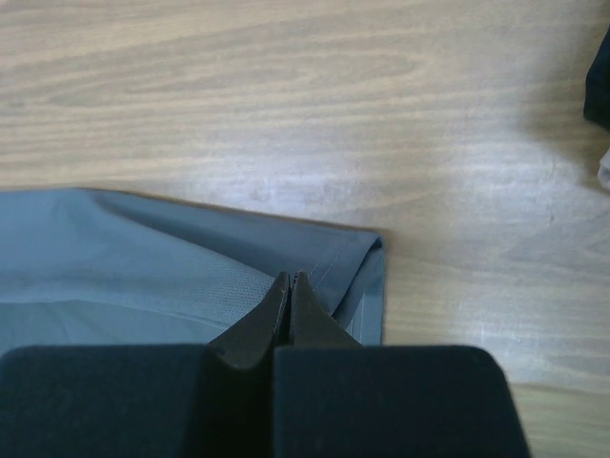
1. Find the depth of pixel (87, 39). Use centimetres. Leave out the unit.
26.9
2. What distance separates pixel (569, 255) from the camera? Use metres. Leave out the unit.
0.197
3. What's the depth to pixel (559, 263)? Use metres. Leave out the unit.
0.199
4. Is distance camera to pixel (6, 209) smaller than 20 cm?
no
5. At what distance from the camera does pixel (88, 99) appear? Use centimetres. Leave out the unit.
27.5
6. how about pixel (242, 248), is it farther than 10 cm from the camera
yes
